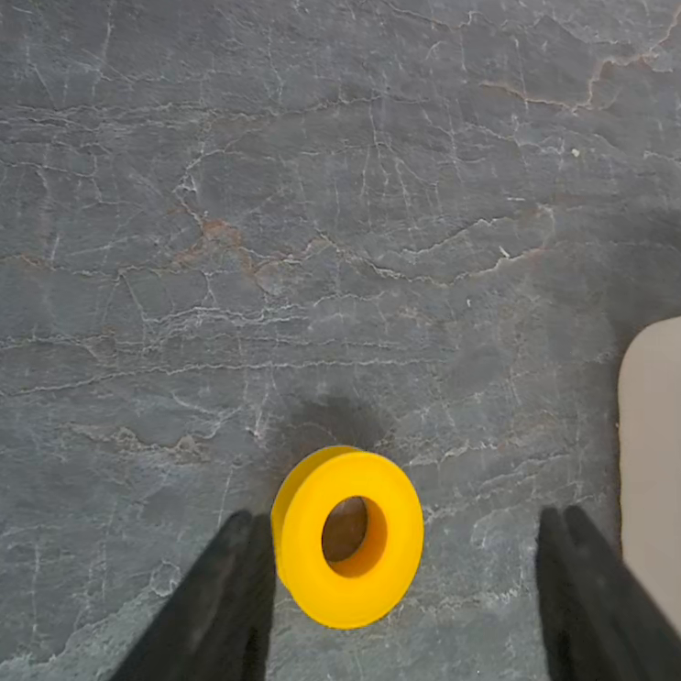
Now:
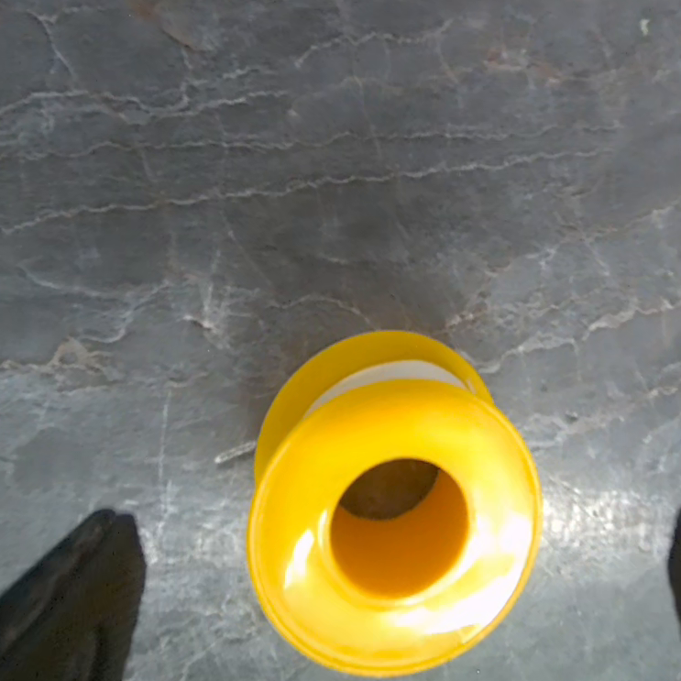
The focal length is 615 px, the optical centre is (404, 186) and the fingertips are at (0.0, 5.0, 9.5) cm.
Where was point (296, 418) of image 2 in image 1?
[307, 474]
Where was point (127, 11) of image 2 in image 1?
[243, 274]
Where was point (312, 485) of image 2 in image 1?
[315, 509]
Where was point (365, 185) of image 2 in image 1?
[339, 366]
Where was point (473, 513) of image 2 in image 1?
[391, 530]
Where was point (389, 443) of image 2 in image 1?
[353, 486]
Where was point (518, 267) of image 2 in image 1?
[410, 417]
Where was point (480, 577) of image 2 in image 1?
[394, 569]
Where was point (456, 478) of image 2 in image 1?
[384, 511]
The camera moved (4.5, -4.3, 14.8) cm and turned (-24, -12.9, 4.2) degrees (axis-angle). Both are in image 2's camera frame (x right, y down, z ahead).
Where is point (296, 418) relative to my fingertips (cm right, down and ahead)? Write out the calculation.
Match in image 1: (307, 474)
Lens distortion: small
With the camera's turn undone = (307, 474) rotated by (24, 12.9, -4.2) degrees = (461, 197)
Disparity in y = 197 - 418 = -221 px
Pixels from centre = 197 - 186 = 11 px
Depth = (focal length · move down - pixels from centre · move ahead) / disparity = (615 · (-4.3) - 11 · 14.8) / (-221) = (-2644.5 - 162.8) / (-221) = -2807.3 / (-221) = 12.7 cm
Right of the camera ≈ -2.2 cm
Down from the camera ≈ 4.5 cm
From the fingertips = (right, down, depth) - fingertips = (-2.2, 4.5, 12.7) - (0.0, 5.0, 9.5) = (-2.2, -0.5, 3.2) cm
Is that point where the fingertips would close? no
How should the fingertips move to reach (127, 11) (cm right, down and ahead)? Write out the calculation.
Match in image 1: (243, 274)
Lens distortion: small
With the camera's turn undone = (243, 274) rotated by (24, 12.9, -4.2) degrees = (382, 18)
Disparity in x = 382 - 127 = 255 px
Pixels from centre = 382 - 404 = -22 px
Depth = (focal length · move right - pixels from centre · move ahead) / disparity = (615 · 4.5 - (-22) · 14.8) / 255 = (2767.5 - (-325.6)) / 255 = 3093.1 / 255 = 12.1 cm
Right of the camera ≈ -5.5 cm
Down from the camera ≈ -3.2 cm
From the fingertips = (right, down, depth) - fingertips = (-5.5, -3.2, 12.1) - (0.0, 5.0, 9.5) = (-5.5, -8.2, 2.6) cm
Is that point where the fingertips would close? no
